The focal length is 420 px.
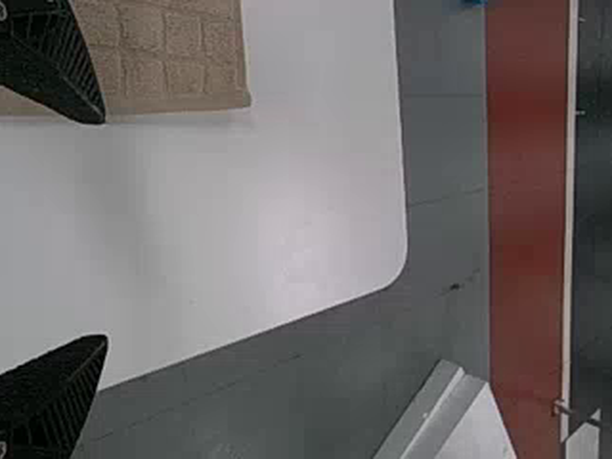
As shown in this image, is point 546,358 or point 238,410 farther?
point 546,358

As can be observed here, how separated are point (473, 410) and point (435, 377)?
18.7 centimetres

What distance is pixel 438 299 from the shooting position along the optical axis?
1863mm

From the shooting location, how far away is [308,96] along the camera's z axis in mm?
344

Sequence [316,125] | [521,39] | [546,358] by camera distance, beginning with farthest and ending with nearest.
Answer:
[546,358]
[521,39]
[316,125]

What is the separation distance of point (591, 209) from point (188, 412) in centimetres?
275.5

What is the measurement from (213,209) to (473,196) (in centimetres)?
186.5

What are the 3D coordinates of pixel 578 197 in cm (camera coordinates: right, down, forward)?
(164.4, -19.2, 264.2)

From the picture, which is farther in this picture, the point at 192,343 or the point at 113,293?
the point at 192,343

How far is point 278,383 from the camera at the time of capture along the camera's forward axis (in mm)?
1364

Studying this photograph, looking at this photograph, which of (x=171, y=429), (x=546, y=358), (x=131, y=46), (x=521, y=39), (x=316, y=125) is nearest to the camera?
(x=131, y=46)

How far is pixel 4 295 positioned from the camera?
0.224 metres

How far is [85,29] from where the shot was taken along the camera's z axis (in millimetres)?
237

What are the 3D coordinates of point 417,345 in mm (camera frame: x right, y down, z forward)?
(468, 490, 1799)

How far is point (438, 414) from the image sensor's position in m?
1.738

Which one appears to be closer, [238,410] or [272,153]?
[272,153]

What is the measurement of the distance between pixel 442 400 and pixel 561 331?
131.6 cm

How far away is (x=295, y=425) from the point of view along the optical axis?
4.658ft

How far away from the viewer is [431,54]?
170.7cm

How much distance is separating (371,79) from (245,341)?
1040 mm

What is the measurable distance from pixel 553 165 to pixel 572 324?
3.432 feet

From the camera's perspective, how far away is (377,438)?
5.540 ft

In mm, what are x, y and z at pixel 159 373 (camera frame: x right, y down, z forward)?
(-406, 400, 1117)
